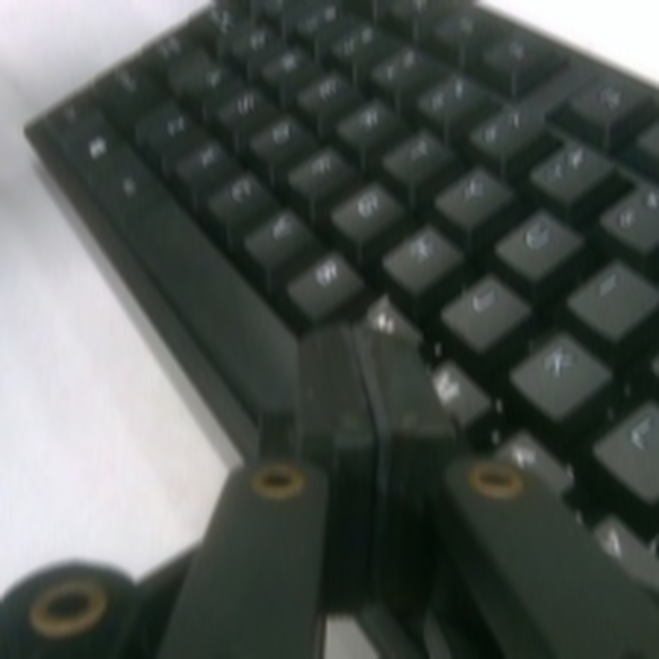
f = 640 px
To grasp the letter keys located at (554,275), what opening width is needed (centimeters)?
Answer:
1.7 centimetres
